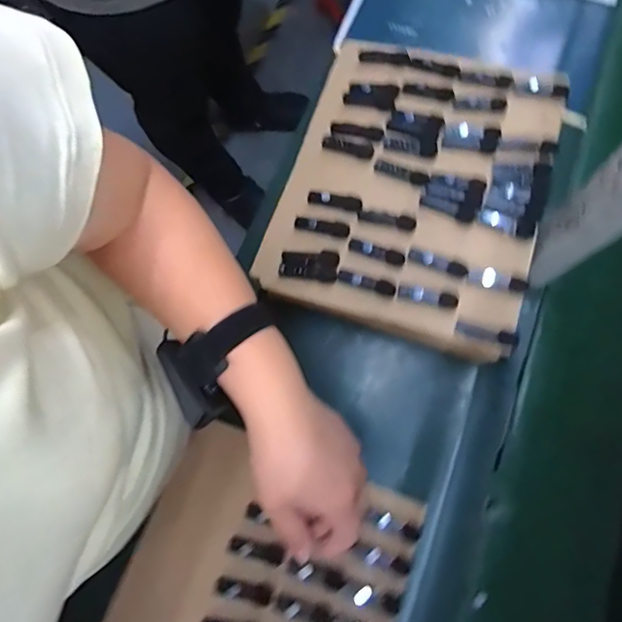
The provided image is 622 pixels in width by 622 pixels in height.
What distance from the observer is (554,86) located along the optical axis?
0.50m

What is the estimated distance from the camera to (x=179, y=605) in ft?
1.99

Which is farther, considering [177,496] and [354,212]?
[177,496]

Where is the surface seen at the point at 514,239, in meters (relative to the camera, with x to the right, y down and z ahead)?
(0.221, -0.077, 0.489)

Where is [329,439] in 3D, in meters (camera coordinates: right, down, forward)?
(0.017, 0.091, 0.373)

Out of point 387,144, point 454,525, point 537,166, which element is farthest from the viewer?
point 454,525

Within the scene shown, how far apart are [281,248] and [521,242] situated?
271 mm

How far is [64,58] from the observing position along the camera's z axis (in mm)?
228

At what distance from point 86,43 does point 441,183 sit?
2.285 feet

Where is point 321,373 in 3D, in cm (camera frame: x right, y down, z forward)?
(1.9, 7.8, 65.0)

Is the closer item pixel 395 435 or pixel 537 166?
pixel 537 166

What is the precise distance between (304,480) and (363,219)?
293 millimetres

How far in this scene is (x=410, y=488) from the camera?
1.941 feet

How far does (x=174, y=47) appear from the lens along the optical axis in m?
0.91

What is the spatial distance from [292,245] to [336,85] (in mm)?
211

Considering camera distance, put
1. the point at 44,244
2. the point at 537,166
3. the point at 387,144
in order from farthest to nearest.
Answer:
the point at 387,144
the point at 537,166
the point at 44,244

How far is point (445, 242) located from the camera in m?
0.51

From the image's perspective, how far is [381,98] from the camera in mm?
556

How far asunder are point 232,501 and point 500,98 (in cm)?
57.1

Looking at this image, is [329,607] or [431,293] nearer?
[431,293]

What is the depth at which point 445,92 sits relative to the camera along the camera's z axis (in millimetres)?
540

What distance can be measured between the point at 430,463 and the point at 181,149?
88.9cm

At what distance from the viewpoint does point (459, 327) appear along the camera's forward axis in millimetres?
493
